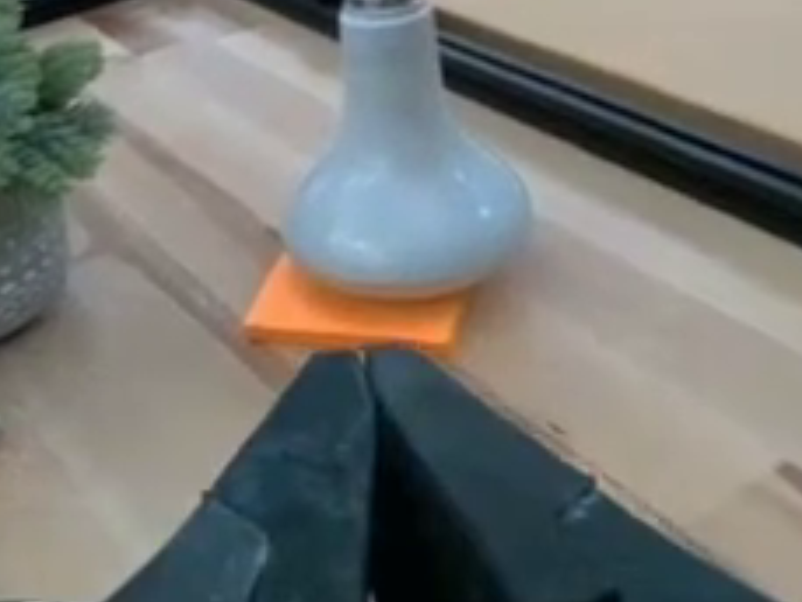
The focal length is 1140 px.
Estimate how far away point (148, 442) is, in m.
0.373
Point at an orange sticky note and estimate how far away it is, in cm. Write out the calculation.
Position in the image: (302, 313)
Edges: (255, 297), (461, 319)
Span in the image = sqrt((461 - 255)^2 + (319 - 297)^2) = 207 px
True span ≈ 7.7 cm
Depth = focal length * true span / span in the image = 1140 * 7.7 / 207 = 42.4 cm
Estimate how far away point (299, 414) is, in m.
0.088
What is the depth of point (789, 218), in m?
0.426
